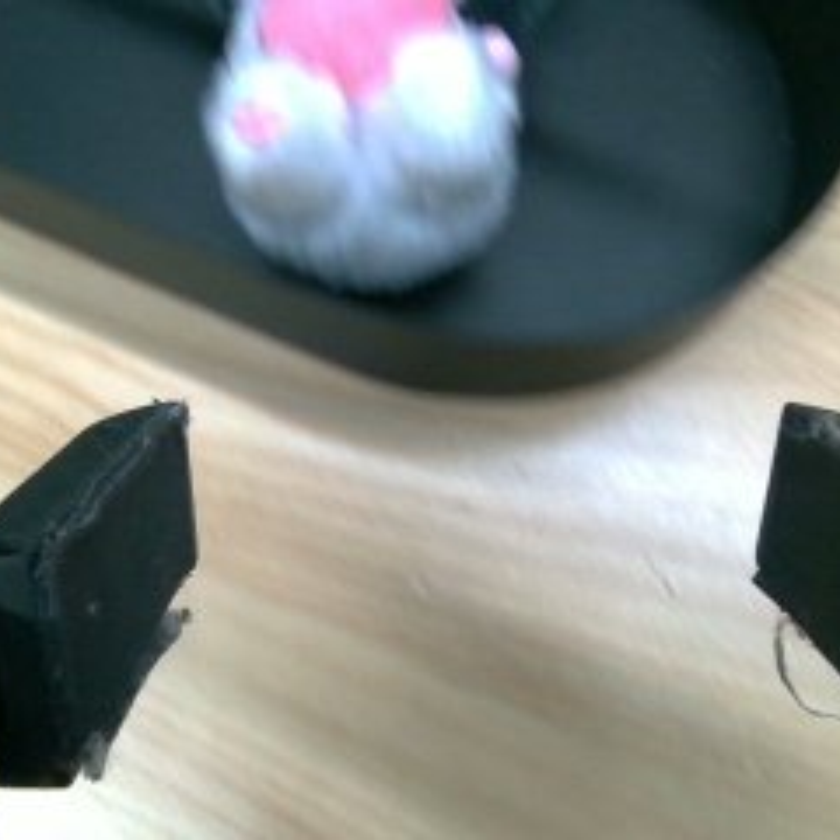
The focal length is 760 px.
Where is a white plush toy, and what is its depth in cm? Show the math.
Location: (362, 106)
Edges: (211, 147), (516, 147)
Size in the image = 516 − 211 = 305 px
Physical size ≈ 4.9 cm
Distance = focal length × physical size / size in the image = 760 × 4.9 / 305 = 12.2 cm
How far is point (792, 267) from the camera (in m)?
0.171
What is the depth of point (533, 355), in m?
0.137
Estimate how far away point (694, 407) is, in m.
0.159
